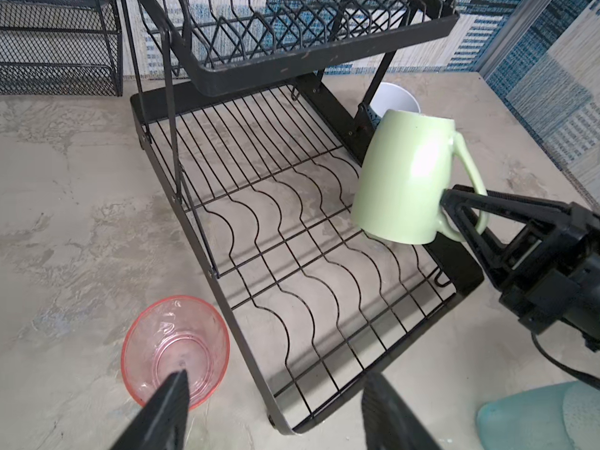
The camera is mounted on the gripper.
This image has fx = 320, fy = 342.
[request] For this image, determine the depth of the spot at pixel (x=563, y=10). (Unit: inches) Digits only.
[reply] 25.5
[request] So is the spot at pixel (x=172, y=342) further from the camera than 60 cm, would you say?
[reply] No.
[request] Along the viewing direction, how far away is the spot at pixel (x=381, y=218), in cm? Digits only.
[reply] 28.7
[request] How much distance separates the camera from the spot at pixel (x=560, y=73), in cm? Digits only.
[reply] 67.3
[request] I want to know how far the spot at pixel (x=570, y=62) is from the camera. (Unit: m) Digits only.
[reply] 0.656
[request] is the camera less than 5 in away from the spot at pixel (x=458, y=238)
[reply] No.
